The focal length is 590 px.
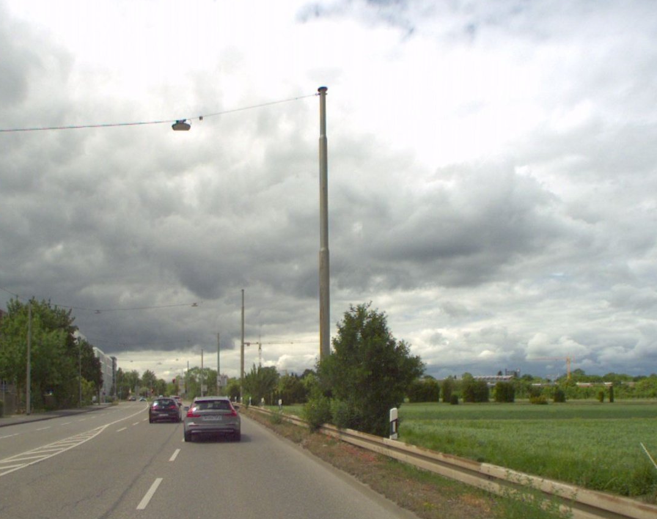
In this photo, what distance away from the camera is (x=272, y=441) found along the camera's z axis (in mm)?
17953

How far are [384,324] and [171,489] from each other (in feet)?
23.1

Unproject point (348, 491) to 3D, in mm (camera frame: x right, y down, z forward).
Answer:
(309, 3462, 8810)

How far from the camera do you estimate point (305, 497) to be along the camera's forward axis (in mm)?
8216

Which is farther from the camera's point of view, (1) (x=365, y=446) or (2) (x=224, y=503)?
(1) (x=365, y=446)

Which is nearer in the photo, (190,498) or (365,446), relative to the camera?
(190,498)

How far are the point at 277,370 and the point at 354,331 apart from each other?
30.0 meters

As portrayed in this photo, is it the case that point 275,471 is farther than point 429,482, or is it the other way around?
point 275,471

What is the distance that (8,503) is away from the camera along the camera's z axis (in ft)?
24.0

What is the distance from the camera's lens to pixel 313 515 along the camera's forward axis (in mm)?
6963

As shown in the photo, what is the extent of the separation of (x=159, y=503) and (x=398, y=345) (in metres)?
7.78

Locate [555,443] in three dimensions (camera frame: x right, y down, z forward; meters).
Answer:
(9.04, 7.45, 25.41)

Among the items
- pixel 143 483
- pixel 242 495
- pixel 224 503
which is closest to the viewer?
pixel 224 503

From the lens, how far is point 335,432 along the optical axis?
15.0 metres

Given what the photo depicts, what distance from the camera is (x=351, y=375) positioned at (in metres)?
13.8

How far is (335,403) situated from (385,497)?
22.7 ft

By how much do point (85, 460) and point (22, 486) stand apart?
4085mm

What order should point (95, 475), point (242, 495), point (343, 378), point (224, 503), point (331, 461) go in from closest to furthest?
point (224, 503) < point (242, 495) < point (95, 475) < point (331, 461) < point (343, 378)

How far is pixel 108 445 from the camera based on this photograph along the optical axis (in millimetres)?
16618

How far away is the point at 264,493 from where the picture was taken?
8.44m

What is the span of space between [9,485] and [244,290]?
43554 millimetres

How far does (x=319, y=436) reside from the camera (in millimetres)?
15648

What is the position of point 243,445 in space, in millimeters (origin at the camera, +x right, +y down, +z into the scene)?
(-2476, 5326, 16775)
